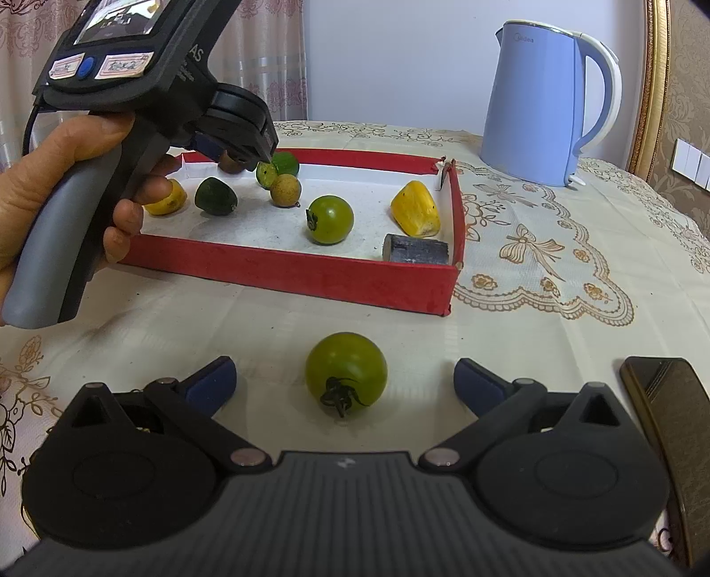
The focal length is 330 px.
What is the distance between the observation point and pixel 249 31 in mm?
954

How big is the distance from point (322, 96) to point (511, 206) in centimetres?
118.1

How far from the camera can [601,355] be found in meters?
0.155

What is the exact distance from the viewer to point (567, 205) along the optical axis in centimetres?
32.9

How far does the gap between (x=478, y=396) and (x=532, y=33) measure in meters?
0.444

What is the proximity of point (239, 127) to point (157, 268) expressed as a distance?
129 mm

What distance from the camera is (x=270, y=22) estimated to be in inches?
38.58

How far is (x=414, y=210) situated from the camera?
9.57 inches

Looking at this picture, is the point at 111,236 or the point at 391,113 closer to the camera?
the point at 111,236

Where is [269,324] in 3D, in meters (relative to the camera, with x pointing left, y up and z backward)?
(0.042, -0.024, -0.181)

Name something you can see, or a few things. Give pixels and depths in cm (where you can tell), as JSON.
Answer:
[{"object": "yellow chunk", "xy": [415, 215], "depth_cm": 24.3}, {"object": "dark stub", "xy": [415, 249], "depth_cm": 17.7}, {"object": "yellow fruit", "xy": [171, 202]}, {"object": "green tomato", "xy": [346, 369], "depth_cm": 12.8}, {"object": "blue kettle", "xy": [542, 107], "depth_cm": 33.3}, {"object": "dark phone", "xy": [666, 413]}]

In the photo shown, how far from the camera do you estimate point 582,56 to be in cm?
27.1

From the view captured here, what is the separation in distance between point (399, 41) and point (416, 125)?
1.107 ft

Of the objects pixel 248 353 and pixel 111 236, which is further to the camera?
pixel 248 353

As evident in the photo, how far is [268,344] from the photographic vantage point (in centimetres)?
16.9

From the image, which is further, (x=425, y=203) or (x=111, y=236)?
(x=425, y=203)

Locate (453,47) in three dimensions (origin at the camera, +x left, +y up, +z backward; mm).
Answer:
(-373, 804, -885)

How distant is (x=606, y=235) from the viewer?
0.894 ft
